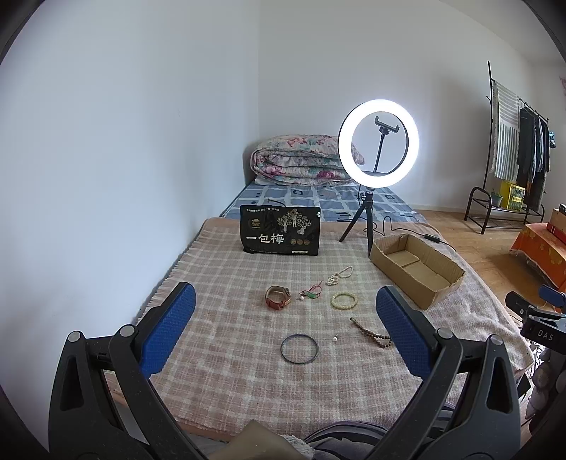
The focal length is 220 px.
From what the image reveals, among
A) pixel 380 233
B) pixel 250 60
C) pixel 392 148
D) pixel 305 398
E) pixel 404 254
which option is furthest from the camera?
pixel 392 148

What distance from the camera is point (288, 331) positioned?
40.3 cm

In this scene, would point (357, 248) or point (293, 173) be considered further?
point (293, 173)

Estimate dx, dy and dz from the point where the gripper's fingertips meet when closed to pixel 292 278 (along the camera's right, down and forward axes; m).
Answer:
(0.022, 0.110, 0.431)

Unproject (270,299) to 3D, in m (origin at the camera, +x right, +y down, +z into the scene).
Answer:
(-0.030, 0.178, 0.486)

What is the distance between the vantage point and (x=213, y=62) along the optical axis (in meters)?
0.705

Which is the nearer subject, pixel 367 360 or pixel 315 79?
pixel 367 360

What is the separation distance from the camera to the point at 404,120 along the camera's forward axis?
495 mm

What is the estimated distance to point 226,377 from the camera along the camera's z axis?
0.989ft

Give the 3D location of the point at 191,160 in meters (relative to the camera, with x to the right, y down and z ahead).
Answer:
(-0.320, -0.216, 0.687)

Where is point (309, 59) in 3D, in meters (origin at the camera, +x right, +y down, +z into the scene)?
(0.215, -1.354, 1.427)

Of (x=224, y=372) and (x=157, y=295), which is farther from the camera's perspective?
(x=157, y=295)

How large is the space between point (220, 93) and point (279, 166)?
0.648 metres

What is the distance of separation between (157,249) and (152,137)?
299 millimetres

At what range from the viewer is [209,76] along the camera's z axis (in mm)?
706

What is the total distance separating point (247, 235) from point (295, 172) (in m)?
0.866

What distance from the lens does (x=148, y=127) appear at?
1.400 feet

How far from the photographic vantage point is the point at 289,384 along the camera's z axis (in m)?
0.295

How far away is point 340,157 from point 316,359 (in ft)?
1.584

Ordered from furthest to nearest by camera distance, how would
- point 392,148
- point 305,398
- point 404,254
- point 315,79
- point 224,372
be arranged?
point 392,148 > point 315,79 > point 404,254 > point 224,372 > point 305,398

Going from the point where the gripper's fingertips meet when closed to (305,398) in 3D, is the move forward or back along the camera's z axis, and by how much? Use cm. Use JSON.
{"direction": "forward", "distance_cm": 13.8}

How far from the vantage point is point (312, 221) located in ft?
2.074

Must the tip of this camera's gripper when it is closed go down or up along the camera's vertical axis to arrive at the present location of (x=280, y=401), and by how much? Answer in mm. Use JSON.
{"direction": "down", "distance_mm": 252}

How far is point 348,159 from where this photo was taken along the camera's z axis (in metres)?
0.553

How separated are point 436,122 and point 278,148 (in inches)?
62.53

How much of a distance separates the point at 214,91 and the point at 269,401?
1034mm

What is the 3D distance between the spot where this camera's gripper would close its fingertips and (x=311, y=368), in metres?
0.299
